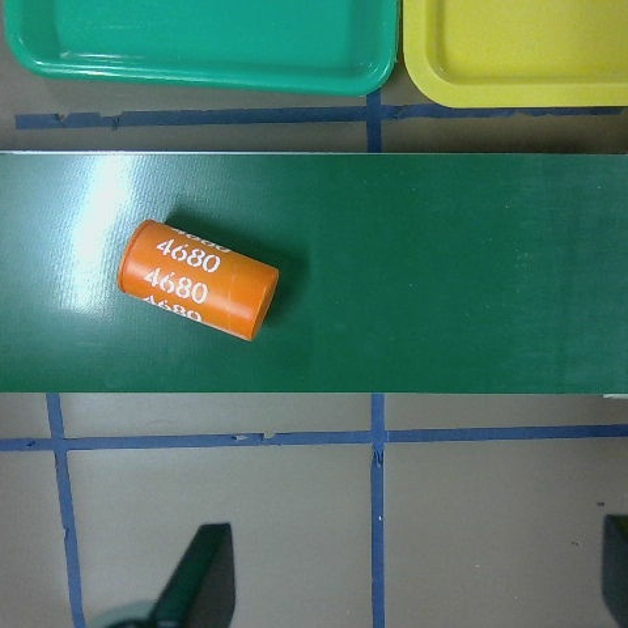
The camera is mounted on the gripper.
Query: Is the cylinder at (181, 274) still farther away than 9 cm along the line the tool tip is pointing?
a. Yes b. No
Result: a
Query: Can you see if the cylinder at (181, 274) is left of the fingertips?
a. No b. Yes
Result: b
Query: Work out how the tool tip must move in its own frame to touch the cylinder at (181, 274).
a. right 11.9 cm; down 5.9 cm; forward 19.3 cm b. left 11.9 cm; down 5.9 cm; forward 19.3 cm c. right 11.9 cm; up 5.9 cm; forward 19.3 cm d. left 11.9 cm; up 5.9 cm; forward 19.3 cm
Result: d
